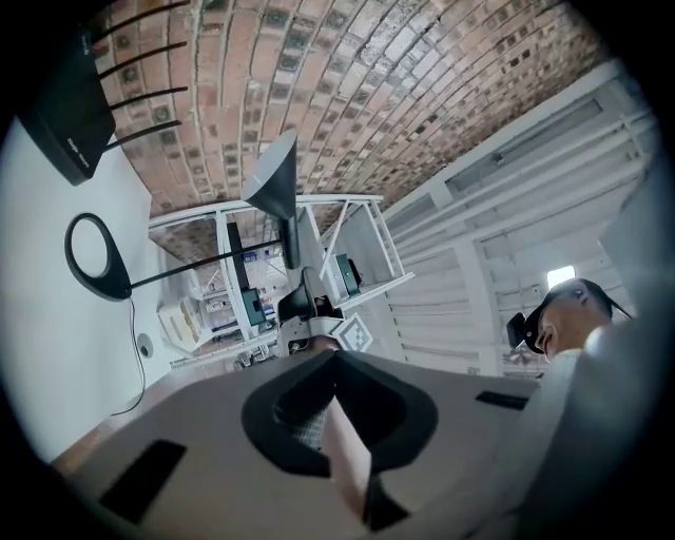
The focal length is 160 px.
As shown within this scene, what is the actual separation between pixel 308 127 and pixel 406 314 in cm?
275.5

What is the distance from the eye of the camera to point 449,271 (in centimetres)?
174.1

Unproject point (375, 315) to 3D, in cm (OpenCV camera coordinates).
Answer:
(73.0, 86.8, 270.1)

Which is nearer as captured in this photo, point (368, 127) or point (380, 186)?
point (368, 127)

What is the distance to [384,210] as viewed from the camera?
5.102ft

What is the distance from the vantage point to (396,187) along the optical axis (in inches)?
43.81

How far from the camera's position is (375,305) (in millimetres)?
2743

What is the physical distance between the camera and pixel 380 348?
9.716 feet

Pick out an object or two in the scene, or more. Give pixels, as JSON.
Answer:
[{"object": "ring", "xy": [100, 255]}]

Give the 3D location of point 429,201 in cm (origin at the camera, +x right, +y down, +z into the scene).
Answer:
(116.8, -79.8, 171.3)

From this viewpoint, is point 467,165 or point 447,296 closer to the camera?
point 467,165

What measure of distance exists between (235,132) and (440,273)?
2.308 m

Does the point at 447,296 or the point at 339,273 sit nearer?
the point at 339,273

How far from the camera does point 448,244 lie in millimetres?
1316

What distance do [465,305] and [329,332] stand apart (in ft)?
7.085

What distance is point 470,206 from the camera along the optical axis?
3.566ft

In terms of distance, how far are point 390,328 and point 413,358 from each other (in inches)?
28.35

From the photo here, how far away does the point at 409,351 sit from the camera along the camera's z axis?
2592 millimetres
